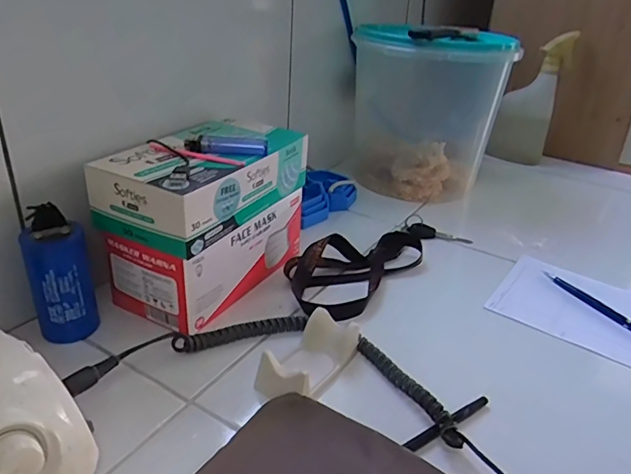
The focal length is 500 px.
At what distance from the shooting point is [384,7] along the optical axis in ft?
3.39

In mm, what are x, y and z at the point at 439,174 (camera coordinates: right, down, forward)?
(196, -99, 788)

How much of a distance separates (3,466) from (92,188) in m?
0.24

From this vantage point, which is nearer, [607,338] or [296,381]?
[296,381]

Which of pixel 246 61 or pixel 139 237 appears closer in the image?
pixel 139 237

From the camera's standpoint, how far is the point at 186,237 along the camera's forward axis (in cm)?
41.2

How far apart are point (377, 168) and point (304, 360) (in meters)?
0.45

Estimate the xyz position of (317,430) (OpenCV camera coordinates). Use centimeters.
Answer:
(0.2, 14.2, 36.7)

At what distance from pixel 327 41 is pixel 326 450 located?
0.63 m

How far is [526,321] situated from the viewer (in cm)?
51.7

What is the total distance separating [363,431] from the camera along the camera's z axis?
1.202 ft

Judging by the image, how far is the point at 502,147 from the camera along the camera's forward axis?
3.308 feet

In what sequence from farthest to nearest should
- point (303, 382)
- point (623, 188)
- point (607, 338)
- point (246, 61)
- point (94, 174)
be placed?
1. point (623, 188)
2. point (246, 61)
3. point (607, 338)
4. point (94, 174)
5. point (303, 382)

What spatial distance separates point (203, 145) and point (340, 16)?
1.374 feet

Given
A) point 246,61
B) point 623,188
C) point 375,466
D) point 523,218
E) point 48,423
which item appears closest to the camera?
point 48,423

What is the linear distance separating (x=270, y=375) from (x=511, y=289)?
0.31 meters

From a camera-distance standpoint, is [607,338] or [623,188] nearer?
[607,338]

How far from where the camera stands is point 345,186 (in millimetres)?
729

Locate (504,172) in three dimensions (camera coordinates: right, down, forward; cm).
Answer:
(36.7, -12.6, 97.2)

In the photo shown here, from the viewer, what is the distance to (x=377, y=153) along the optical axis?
32.55 inches

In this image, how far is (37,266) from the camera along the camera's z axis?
0.41 meters

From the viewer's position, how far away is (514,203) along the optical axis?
98.6cm

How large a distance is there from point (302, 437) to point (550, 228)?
2.605 ft
